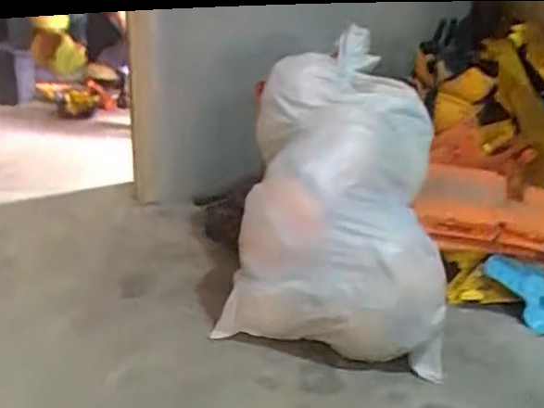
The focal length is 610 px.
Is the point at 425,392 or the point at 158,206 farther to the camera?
the point at 158,206

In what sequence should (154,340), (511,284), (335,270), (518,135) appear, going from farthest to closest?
(518,135) → (511,284) → (154,340) → (335,270)

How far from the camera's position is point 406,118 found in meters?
1.50

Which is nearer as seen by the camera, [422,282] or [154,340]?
[422,282]

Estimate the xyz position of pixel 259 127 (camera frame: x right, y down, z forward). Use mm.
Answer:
(-33, -196, 1552)

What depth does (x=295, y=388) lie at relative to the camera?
132.9 cm

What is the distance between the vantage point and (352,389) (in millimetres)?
1315

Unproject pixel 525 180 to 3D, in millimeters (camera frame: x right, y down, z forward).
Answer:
(720, -67, 1720)

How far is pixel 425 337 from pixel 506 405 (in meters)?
0.21

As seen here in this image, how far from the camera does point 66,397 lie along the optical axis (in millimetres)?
1537

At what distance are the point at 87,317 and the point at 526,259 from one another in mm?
1188

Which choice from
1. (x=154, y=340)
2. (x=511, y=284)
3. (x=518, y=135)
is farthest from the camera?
(x=518, y=135)

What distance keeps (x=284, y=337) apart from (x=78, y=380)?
545mm

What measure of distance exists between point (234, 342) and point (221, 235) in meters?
0.51

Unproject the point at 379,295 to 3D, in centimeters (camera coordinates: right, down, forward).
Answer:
(23.2, 19.7, 130.6)

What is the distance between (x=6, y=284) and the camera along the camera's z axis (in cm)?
178.0

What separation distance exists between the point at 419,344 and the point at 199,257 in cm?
63.6

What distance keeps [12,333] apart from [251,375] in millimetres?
745

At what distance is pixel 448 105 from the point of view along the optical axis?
5.982 feet

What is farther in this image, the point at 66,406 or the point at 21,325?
the point at 21,325

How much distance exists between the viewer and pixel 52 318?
1.66 metres

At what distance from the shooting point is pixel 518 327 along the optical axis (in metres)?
1.59

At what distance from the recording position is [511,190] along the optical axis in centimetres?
175.4
